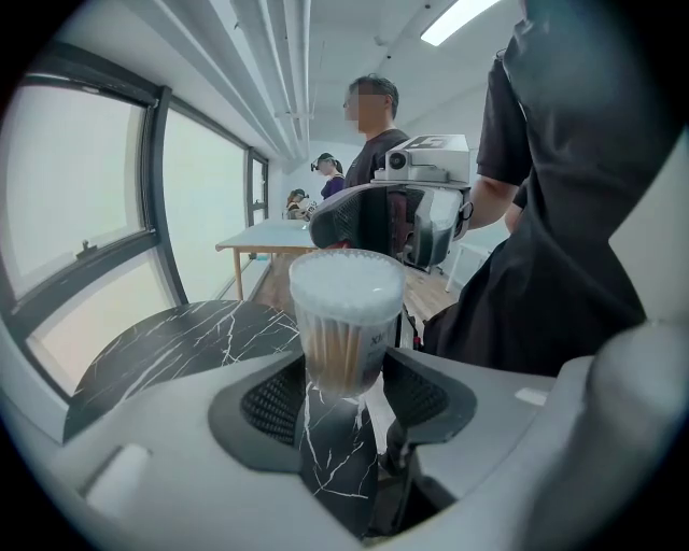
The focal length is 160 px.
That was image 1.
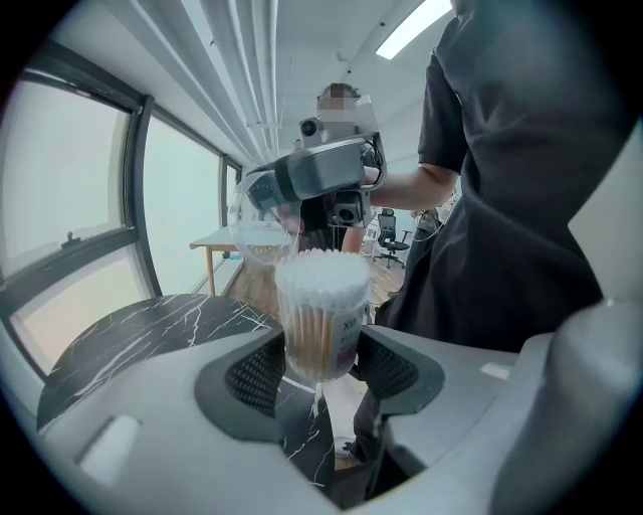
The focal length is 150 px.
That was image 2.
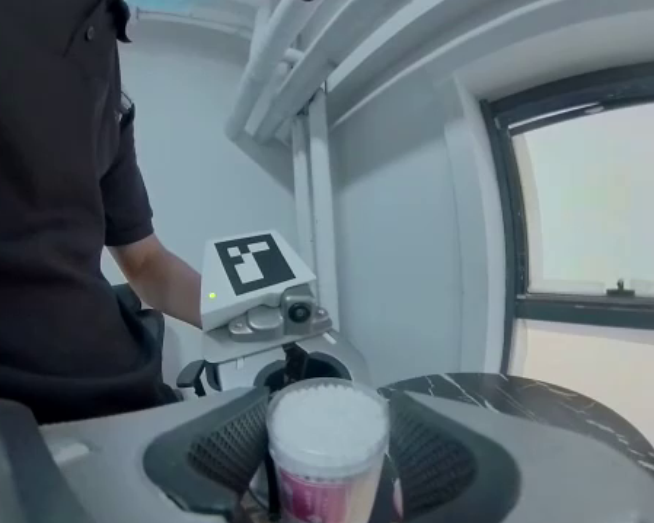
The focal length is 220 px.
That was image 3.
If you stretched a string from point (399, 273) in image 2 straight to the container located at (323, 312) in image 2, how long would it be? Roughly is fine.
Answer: 289 centimetres.
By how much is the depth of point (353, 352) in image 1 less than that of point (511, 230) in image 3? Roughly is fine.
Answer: 63 centimetres.
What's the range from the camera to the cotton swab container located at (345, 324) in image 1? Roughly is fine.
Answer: 8 centimetres.
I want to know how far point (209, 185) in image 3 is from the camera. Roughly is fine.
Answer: 118 centimetres.
